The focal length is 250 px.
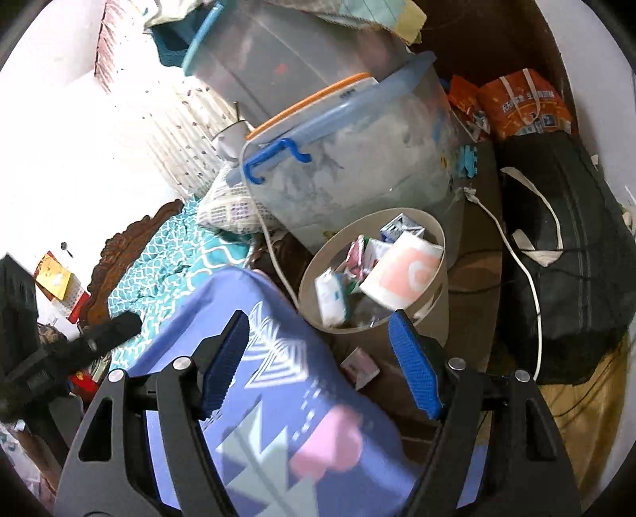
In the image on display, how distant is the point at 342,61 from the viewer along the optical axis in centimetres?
29.4

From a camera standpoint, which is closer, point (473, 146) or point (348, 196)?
point (348, 196)

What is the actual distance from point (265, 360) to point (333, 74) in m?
0.429

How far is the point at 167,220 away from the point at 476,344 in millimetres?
2546

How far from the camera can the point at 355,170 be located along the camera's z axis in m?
0.366

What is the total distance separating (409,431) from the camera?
295 mm

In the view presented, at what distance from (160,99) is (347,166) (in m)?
1.871

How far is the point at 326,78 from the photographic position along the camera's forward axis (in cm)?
32.7

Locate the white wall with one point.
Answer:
(60,119)

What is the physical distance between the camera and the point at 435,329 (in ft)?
0.964

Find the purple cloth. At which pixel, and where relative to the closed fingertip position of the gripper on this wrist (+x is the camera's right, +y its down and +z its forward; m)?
(278, 418), offset (-0.038, 0.119, 0.065)

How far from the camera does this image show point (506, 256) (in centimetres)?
39.6

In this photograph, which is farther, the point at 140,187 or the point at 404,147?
the point at 140,187

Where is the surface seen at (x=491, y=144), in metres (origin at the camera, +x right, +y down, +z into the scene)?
(0.632, -0.403, 0.656)

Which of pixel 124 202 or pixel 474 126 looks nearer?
pixel 474 126

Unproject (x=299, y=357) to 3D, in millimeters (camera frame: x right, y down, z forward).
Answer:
(-19, 108, 244)

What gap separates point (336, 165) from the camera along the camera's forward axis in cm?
37.3

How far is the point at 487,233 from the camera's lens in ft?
1.505

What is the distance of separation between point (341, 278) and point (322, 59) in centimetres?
34.3
